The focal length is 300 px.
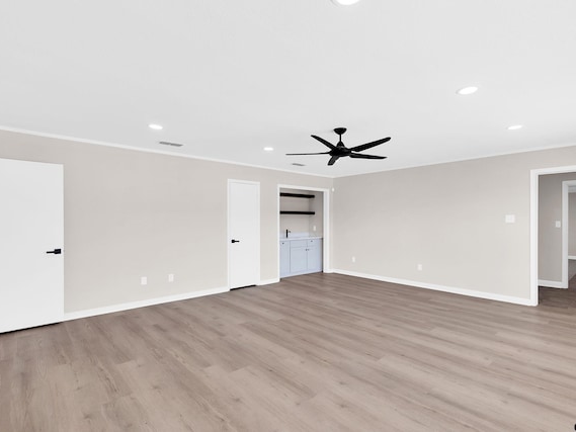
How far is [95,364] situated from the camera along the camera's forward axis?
115 inches

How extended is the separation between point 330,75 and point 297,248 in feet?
17.6

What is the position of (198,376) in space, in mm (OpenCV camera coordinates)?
(-777, 1410, 2675)

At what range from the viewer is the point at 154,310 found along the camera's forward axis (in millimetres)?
4650

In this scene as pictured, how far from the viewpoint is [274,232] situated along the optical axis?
658cm

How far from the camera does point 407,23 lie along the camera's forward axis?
168cm

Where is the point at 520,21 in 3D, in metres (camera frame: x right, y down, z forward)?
(1.30, -1.09, 1.63)

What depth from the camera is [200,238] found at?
215 inches

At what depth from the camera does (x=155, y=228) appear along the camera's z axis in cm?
496

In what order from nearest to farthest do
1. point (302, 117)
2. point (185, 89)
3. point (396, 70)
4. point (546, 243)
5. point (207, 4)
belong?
point (207, 4) < point (396, 70) < point (185, 89) < point (302, 117) < point (546, 243)

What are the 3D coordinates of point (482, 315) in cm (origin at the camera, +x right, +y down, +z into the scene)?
(279, 142, 420)

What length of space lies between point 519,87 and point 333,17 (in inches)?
73.5

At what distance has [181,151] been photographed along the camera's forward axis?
16.6 ft

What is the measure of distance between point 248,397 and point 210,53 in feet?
8.31

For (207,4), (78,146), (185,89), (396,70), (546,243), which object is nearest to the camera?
(207,4)

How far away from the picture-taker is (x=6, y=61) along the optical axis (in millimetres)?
2227

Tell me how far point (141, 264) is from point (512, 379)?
484 centimetres

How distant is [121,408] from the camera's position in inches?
88.7

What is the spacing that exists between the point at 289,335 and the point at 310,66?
9.43ft

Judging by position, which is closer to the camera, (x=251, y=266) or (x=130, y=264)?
(x=130, y=264)

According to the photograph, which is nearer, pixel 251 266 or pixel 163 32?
pixel 163 32

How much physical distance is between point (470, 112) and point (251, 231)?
14.2 feet
